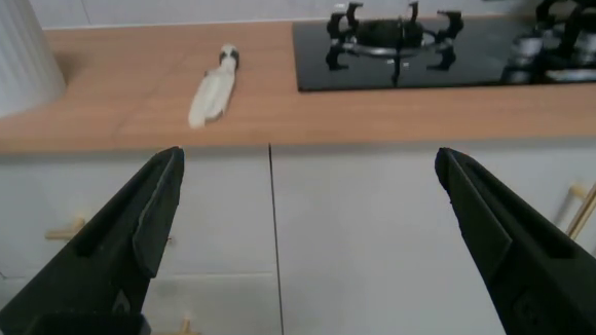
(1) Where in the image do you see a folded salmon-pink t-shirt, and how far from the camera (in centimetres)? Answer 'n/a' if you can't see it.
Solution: n/a
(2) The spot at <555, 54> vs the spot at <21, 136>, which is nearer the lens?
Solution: the spot at <21, 136>
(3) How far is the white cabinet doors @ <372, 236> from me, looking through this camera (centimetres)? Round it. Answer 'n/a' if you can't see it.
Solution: 47 centimeters
